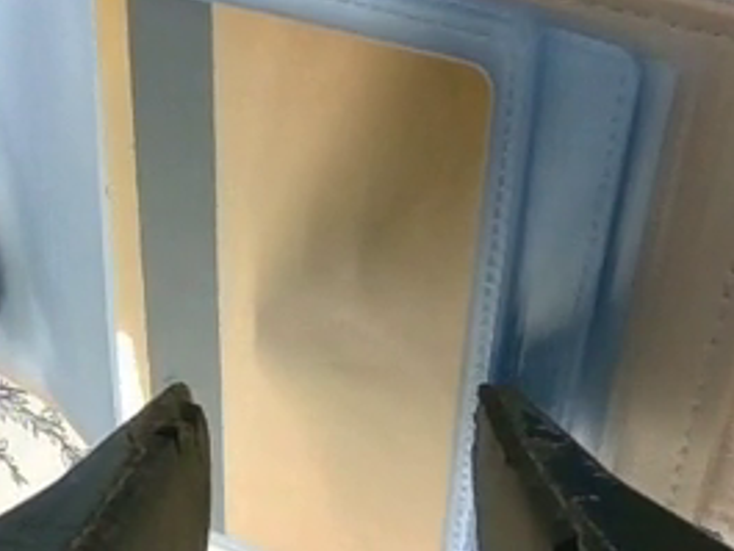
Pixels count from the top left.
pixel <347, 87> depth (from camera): 14.0 cm
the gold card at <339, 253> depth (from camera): 15.2 cm
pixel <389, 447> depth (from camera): 16.2 cm
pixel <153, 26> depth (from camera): 15.3 cm
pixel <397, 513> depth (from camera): 16.7 cm
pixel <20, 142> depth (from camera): 18.6 cm
